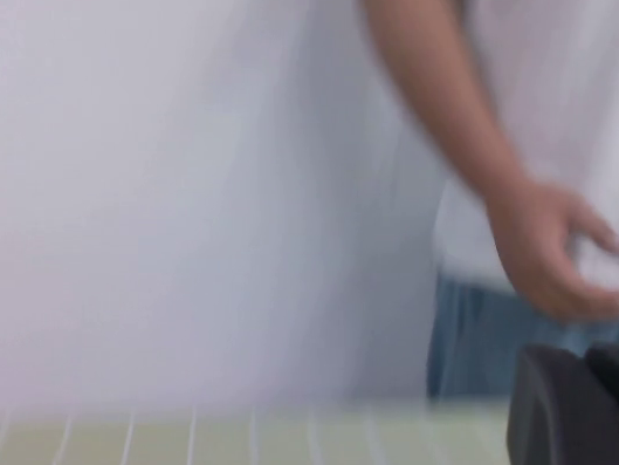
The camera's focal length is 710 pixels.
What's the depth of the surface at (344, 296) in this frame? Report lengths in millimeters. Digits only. 852
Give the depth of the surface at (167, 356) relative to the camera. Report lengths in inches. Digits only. 33
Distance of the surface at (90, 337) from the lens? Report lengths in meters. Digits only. 0.82
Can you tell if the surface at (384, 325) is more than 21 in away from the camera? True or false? true
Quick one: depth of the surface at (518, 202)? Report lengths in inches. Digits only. 22
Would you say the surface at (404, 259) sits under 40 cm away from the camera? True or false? false
